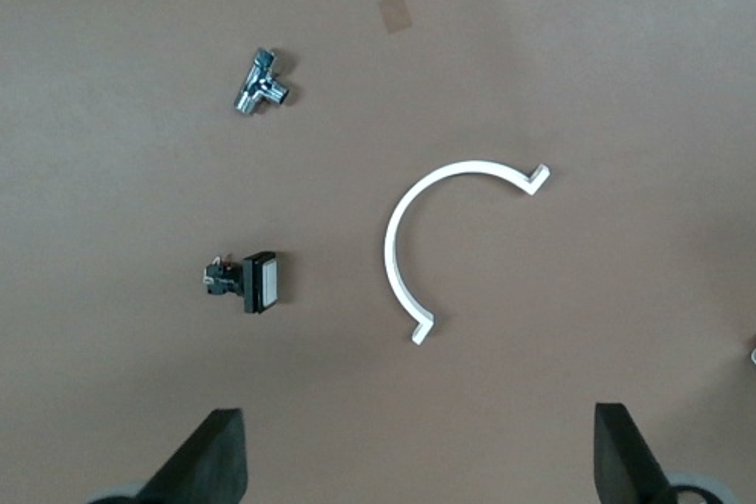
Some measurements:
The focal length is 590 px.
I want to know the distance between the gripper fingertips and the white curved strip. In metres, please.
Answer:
0.373 m.
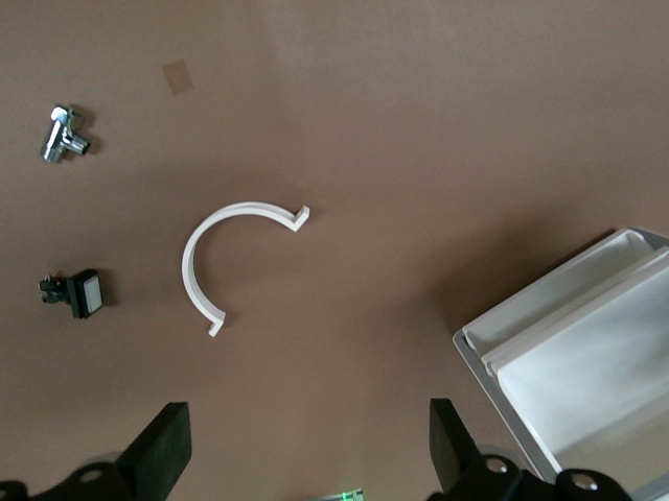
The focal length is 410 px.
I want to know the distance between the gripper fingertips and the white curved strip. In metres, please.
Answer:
0.317 m.
